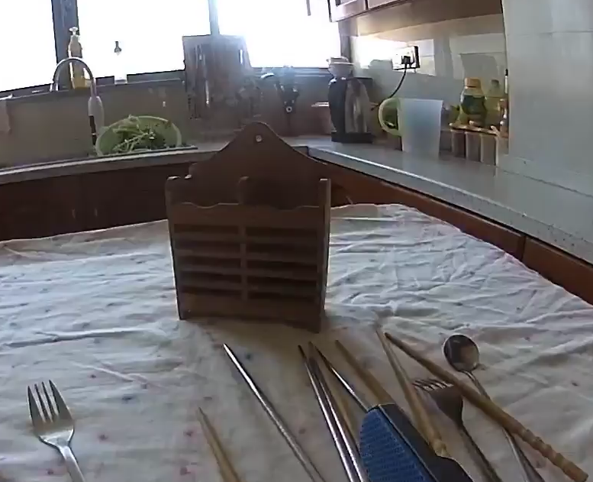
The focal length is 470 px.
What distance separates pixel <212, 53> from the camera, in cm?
169 cm
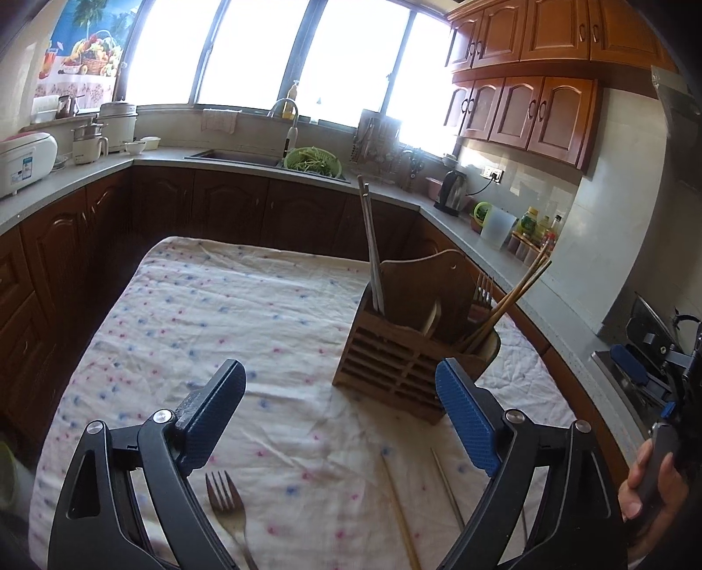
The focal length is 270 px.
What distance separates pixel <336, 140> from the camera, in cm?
149 cm
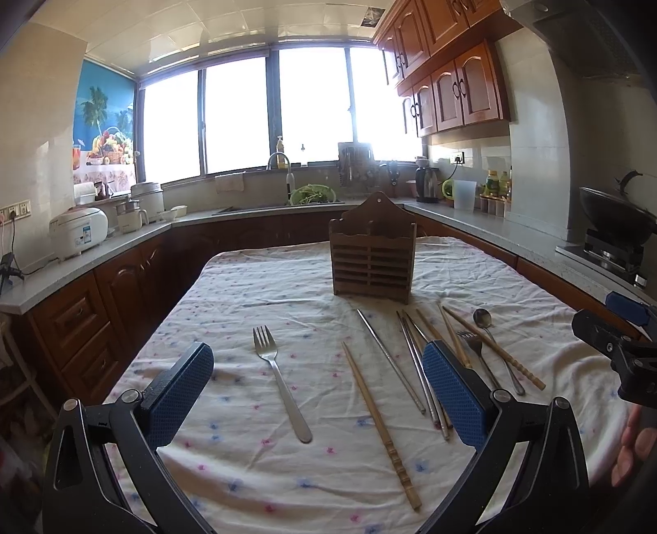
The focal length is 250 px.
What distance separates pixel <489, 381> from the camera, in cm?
22 cm
